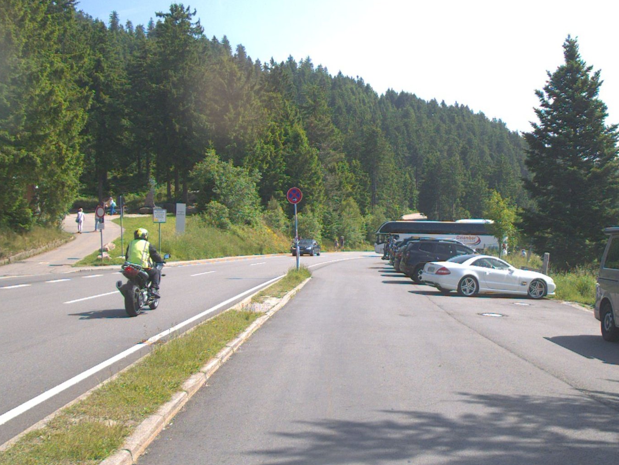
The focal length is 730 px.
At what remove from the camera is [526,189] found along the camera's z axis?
37.7m

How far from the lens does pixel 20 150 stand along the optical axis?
38.4m

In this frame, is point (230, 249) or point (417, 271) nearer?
point (417, 271)

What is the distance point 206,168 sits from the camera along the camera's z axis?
69.3 metres

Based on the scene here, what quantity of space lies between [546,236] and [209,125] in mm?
47128

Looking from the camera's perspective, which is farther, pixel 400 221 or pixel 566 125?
pixel 400 221

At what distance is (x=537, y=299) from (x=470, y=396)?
54.0 ft

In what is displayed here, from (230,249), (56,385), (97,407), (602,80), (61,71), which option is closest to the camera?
(97,407)

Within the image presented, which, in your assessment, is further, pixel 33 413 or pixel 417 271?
pixel 417 271

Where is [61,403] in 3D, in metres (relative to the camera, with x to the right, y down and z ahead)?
(-2.27, 1.49, 6.88)

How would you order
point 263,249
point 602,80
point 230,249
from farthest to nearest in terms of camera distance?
point 263,249 → point 230,249 → point 602,80

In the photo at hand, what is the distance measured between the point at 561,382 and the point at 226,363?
402cm

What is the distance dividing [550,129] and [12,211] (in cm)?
2976

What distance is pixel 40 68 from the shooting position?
40208 mm

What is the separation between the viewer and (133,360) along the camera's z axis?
911cm

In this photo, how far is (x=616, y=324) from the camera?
42.0ft

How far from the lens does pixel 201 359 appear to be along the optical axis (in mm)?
8468

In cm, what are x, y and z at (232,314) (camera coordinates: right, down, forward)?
(-149, 150, 1428)

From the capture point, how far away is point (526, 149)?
1493 inches

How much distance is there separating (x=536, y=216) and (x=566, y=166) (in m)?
2.83

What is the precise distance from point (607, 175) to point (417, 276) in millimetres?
13196

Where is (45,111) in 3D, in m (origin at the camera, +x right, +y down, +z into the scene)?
(-13.98, -6.11, 39.86)

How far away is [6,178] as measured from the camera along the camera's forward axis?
37.1 m
